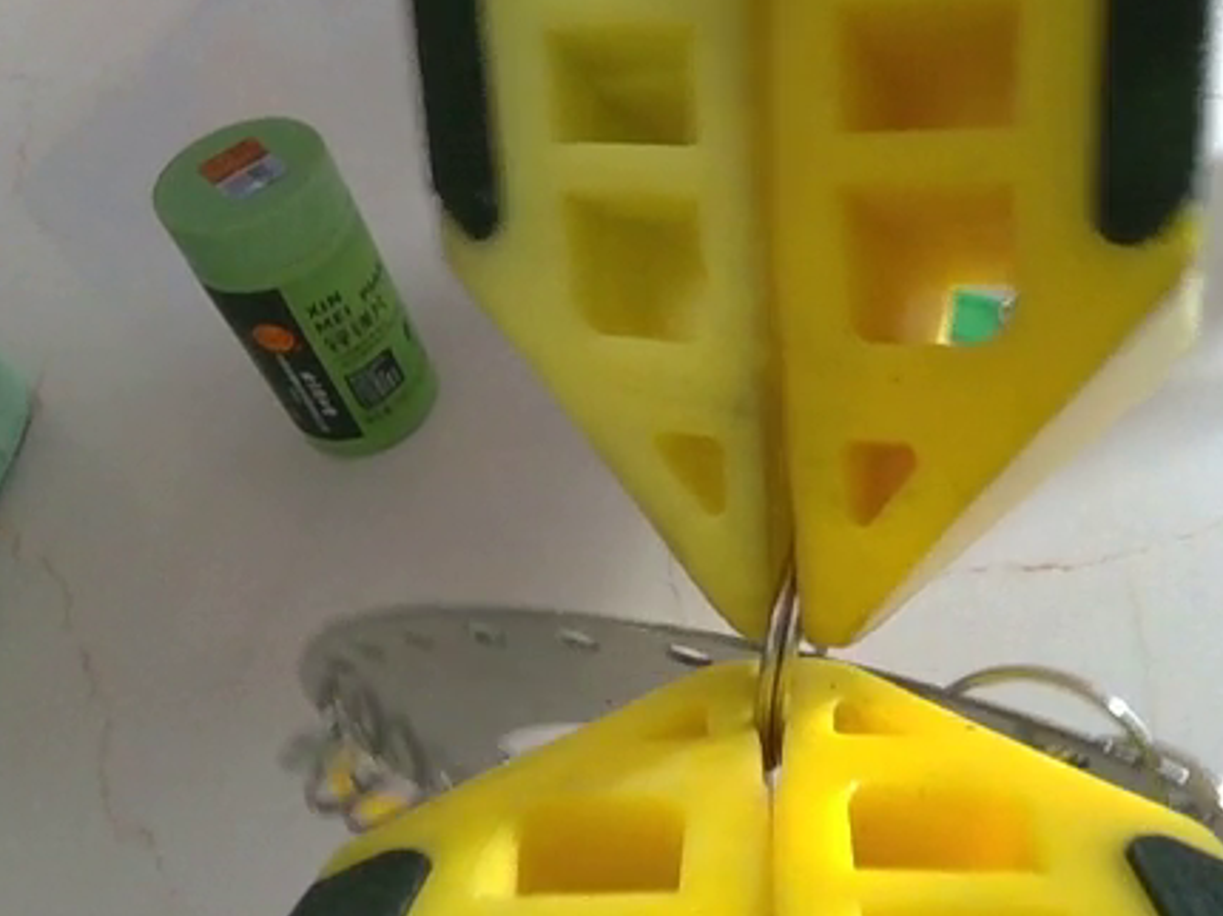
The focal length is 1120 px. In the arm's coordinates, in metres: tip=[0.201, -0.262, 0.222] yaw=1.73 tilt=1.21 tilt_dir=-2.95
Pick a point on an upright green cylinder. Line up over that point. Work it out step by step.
Upright green cylinder: pixel (294, 285)
Spot straight below the gripper: (779, 727)
Gap right in the image ≈ -0.148 m
Gap up in the image ≈ 0.186 m
Image right, in the arm's axes = (cos(yaw), sin(yaw)) = (cos(1.73), sin(1.73)) = (-0.159, 0.987)
Image up, in the arm's axes = (-sin(yaw), cos(yaw)) = (-0.987, -0.159)
Move = gap right · image right + gap up · image up = -0.148 · (-0.159, 0.987) + 0.186 · (-0.987, -0.159) = (-0.160, -0.176) m
New position = tip + move = (0.201, -0.262) + (-0.160, -0.176) = (0.041, -0.438) m
Distance to move = √((-0.160)² + (-0.176)²) = 0.238 m
Lined up before moving (within 0.02 m)? 0.238 ≥ 0.02, so no
